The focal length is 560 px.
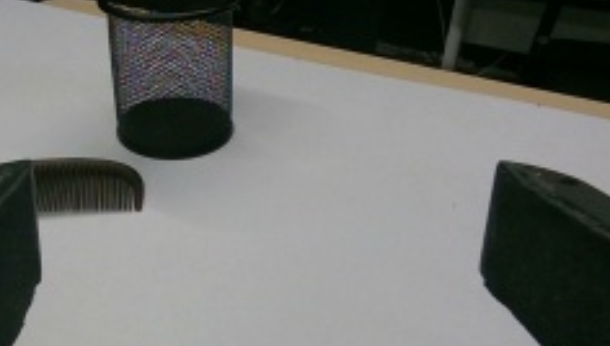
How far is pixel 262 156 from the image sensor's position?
37.4 cm

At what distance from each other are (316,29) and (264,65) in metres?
1.803

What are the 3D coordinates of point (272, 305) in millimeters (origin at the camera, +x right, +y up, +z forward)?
(-16, -62, 265)

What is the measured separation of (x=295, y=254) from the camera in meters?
0.296

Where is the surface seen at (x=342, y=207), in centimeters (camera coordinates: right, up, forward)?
(2.0, -2.0, 33.4)

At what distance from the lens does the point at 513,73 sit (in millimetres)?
2024

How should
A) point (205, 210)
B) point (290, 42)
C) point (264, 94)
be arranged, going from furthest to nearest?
1. point (290, 42)
2. point (264, 94)
3. point (205, 210)

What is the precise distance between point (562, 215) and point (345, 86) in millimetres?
400

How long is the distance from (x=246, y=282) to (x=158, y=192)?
0.298 ft

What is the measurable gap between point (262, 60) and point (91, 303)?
31.6cm

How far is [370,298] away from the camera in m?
0.277

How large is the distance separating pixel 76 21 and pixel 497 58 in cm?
169.9

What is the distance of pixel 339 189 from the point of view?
34.9cm

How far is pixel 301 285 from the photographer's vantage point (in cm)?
27.9

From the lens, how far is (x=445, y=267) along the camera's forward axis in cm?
30.1

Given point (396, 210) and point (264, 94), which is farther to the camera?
point (264, 94)

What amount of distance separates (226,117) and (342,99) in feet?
0.381

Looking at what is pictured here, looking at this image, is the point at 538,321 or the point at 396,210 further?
the point at 396,210

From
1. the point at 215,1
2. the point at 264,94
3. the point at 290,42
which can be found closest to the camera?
the point at 215,1

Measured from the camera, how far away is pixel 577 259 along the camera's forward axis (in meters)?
0.082

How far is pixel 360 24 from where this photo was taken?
7.018ft

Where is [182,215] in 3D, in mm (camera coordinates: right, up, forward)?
(-70, -24, 314)
